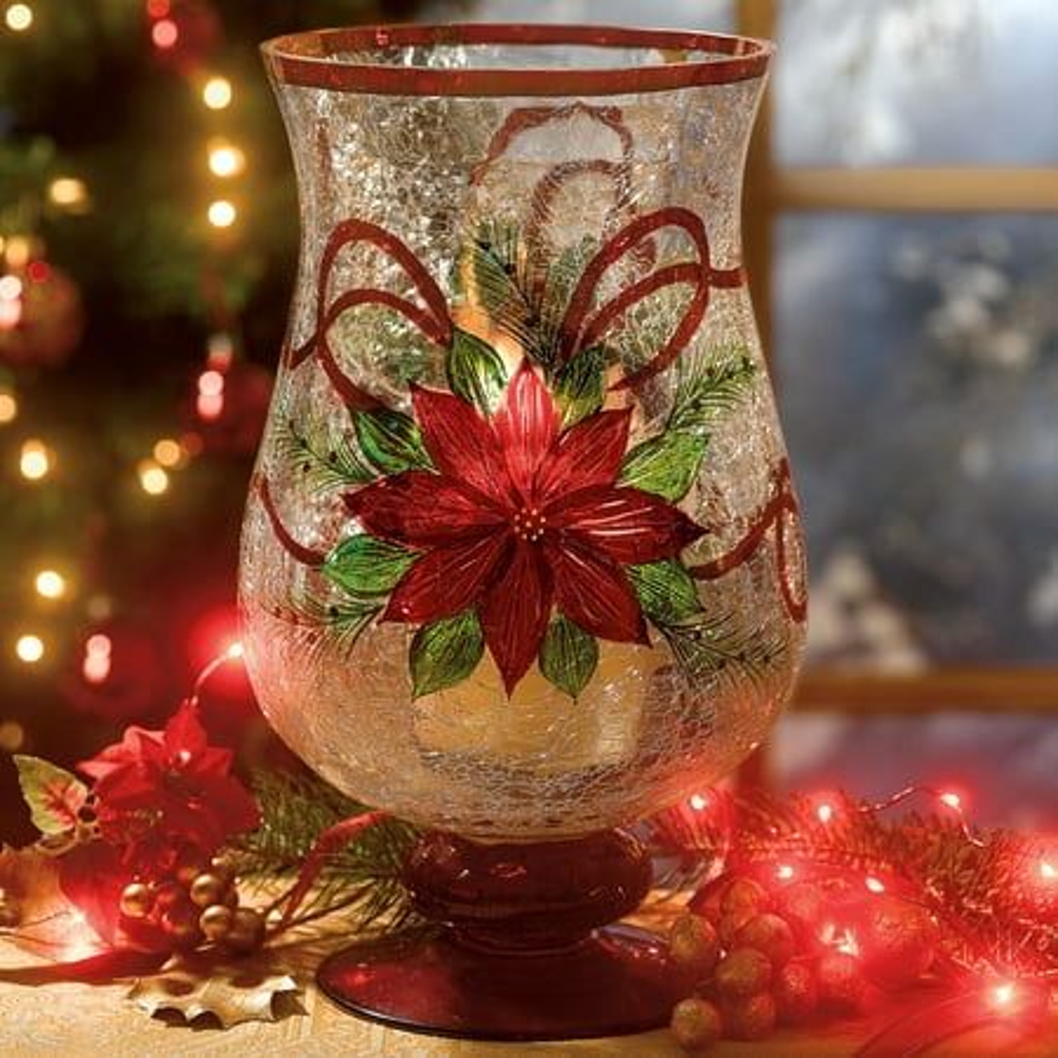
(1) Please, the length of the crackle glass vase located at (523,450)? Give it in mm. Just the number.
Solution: 277
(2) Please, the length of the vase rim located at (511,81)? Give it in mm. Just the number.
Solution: 138
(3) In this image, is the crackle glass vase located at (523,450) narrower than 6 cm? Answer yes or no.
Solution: no
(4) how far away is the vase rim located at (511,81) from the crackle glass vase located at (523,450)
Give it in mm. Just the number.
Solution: 100
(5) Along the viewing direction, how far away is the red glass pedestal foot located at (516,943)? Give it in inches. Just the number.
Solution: 43.8
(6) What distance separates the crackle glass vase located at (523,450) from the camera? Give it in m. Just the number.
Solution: 1.047
